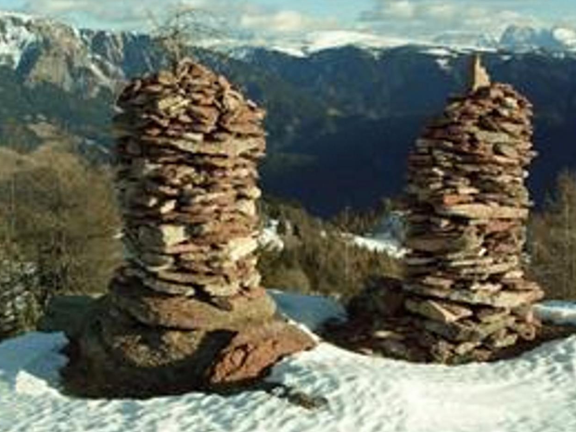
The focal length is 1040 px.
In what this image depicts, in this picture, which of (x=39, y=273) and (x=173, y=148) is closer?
(x=173, y=148)

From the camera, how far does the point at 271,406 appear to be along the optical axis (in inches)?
644

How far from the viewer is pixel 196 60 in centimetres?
2064

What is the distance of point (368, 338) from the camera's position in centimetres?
2058

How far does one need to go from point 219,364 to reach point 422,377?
3654 millimetres

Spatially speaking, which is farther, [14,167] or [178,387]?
[14,167]

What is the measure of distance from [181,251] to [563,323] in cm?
813

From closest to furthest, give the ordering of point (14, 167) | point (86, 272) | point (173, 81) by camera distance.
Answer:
point (173, 81)
point (86, 272)
point (14, 167)

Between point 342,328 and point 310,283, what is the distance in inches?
1947

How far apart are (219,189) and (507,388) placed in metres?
6.31

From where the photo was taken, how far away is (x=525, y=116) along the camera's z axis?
21.4 meters

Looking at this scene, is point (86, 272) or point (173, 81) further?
point (86, 272)

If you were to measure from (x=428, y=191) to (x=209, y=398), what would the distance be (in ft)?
22.4

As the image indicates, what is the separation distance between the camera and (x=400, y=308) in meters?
21.4

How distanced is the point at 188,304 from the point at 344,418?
14.4ft

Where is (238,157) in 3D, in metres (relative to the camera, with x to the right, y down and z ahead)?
(-0.95, -1.13, 19.96)

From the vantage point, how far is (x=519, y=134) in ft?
69.9

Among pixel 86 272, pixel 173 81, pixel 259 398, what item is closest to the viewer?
pixel 259 398

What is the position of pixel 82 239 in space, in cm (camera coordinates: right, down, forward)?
(-918, 107, 4613)

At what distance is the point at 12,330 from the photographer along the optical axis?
42.5m

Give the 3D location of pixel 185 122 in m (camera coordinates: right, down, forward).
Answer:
(-1.91, -1.75, 19.31)

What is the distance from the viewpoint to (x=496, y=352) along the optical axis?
20.3 meters

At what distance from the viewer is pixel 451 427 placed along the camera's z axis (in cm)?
1601
